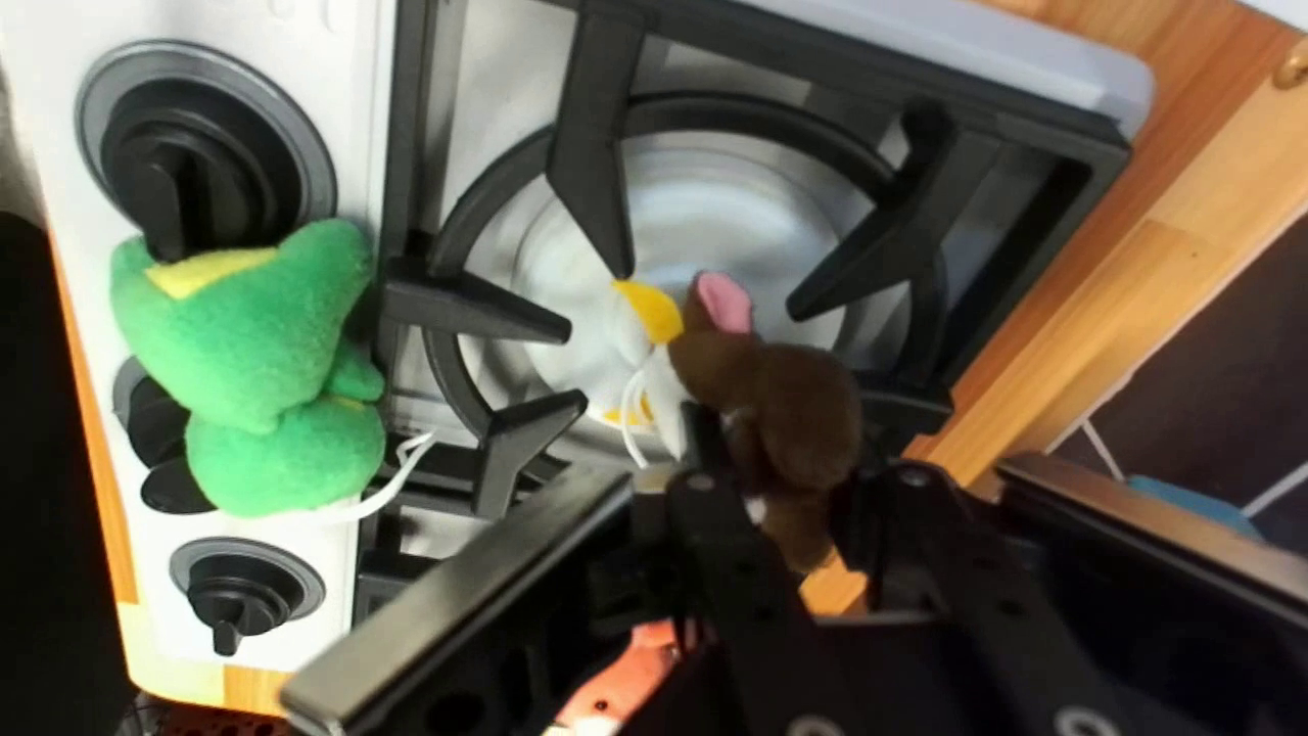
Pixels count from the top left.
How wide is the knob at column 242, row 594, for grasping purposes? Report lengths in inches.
1.2 inches
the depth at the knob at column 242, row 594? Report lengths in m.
0.234 meters
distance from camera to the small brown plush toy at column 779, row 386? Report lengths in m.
0.143 meters
